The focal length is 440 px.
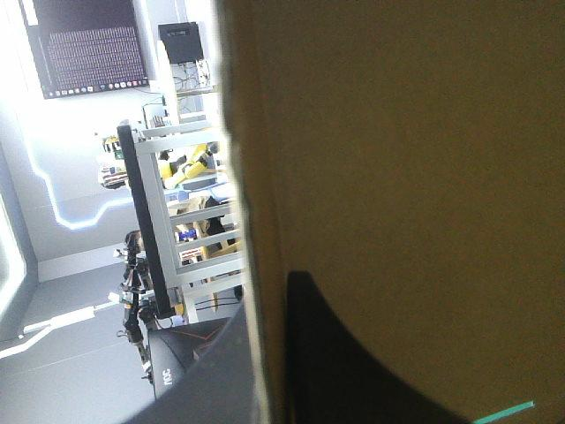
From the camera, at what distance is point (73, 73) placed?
14.934 feet

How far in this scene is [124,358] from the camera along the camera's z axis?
134.72 inches

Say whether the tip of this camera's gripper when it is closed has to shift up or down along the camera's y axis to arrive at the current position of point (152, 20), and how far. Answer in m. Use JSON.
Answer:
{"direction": "up", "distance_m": 1.776}

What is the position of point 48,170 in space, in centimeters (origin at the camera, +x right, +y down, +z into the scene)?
(-237.3, -20.0, 454.9)

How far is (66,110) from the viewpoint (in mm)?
4547

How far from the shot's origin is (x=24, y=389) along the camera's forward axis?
329.3 centimetres

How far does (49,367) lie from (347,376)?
404.5 centimetres

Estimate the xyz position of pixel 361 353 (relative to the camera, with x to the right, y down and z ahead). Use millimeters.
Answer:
(15, 29, 78)

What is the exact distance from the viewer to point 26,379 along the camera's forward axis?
3.369 m

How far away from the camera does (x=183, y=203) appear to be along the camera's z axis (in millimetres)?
3209

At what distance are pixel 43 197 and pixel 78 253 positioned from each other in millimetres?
689

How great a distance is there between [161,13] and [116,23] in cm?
48.1

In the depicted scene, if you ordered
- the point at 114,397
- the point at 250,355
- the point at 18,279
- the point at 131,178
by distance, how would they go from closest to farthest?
1. the point at 250,355
2. the point at 131,178
3. the point at 114,397
4. the point at 18,279

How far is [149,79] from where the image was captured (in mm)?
4802

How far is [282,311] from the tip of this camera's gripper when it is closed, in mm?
18

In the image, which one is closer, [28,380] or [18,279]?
[28,380]

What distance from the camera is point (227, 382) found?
0.225 feet

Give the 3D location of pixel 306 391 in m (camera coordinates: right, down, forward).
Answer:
(0.004, 0.031, 0.068)

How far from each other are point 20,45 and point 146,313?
3.906 metres

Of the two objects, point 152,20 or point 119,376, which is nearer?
point 119,376

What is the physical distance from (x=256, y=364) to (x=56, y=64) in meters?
5.114

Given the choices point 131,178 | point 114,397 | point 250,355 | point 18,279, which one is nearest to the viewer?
point 250,355

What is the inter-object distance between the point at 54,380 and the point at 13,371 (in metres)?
0.399

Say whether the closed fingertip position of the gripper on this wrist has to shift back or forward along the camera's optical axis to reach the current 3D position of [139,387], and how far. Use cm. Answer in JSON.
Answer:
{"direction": "forward", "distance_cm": 306.9}

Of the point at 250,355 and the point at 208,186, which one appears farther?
the point at 208,186

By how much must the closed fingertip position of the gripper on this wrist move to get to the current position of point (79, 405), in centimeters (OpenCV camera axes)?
(-140.8, 148.8, 299.9)

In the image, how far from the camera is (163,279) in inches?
59.21
